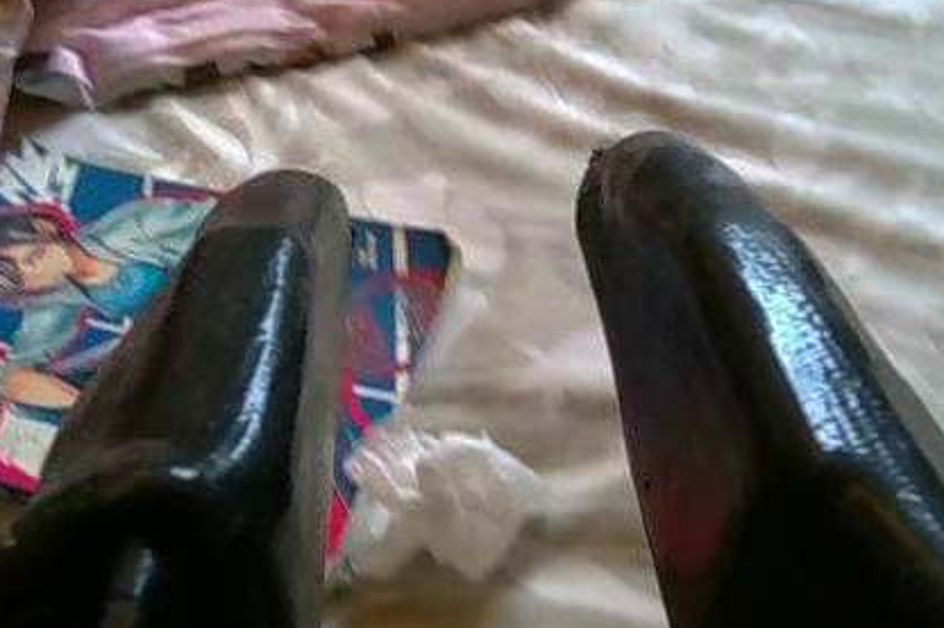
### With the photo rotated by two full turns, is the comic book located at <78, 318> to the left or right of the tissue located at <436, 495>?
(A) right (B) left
B

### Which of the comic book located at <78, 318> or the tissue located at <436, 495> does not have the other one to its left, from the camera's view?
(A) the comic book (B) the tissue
A

